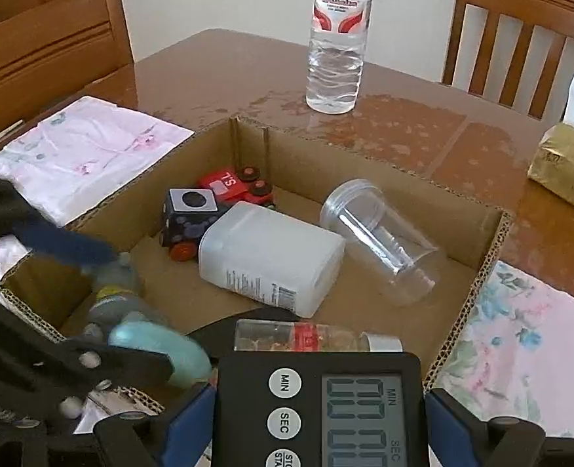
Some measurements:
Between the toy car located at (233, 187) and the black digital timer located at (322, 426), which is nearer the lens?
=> The black digital timer
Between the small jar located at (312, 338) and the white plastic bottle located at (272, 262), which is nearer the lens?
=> The small jar
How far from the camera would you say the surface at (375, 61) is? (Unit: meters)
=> 1.363 m
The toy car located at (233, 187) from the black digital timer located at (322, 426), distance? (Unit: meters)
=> 0.279 m
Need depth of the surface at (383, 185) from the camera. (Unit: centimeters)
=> 37.2 cm
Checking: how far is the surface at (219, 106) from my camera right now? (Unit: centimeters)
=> 58.2 cm
